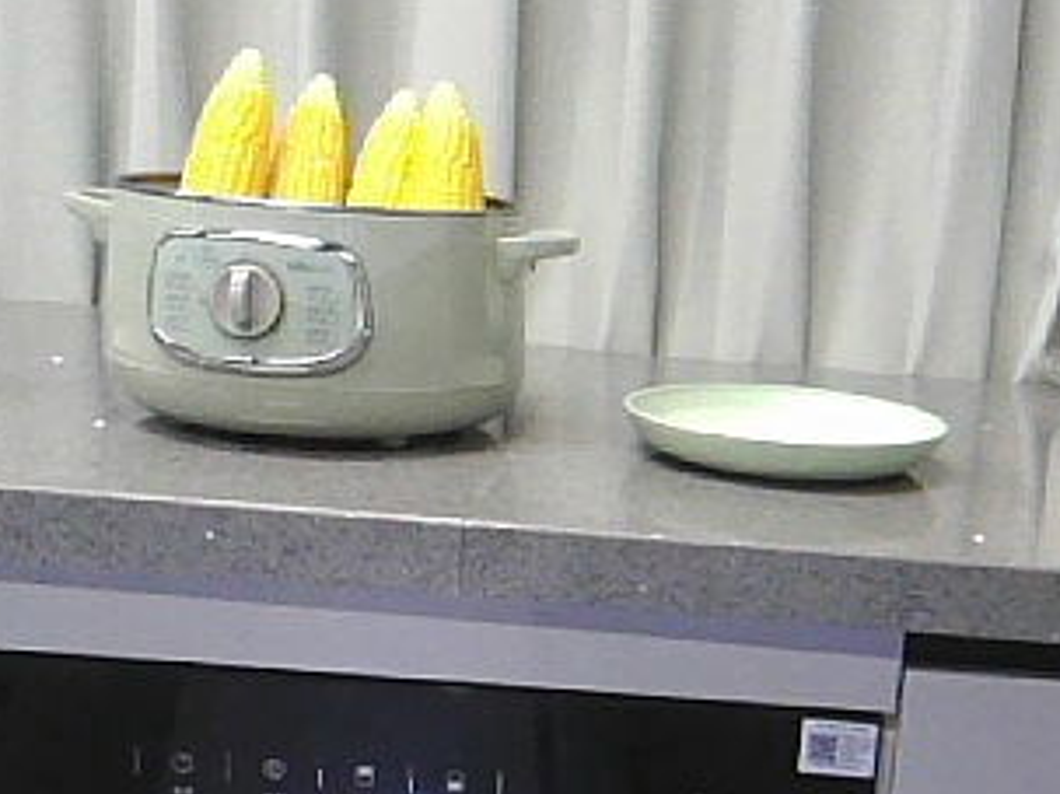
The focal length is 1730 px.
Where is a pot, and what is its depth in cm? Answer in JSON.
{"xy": [260, 316], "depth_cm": 92.6}
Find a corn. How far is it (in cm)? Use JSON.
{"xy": [229, 159], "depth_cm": 105.4}
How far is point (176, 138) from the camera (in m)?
1.420
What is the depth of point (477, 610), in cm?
87.7
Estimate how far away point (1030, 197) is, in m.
1.437
